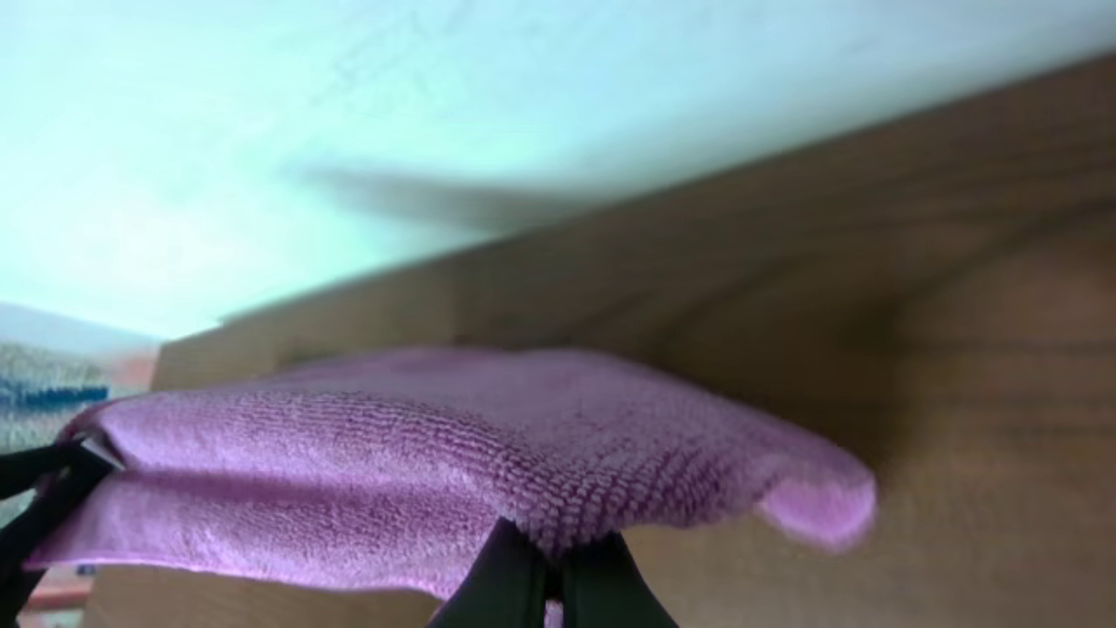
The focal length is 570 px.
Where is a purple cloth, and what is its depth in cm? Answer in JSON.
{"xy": [332, 473], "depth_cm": 14.4}
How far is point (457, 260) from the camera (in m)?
0.45
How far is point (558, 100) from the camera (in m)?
0.32
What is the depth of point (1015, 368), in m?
0.22
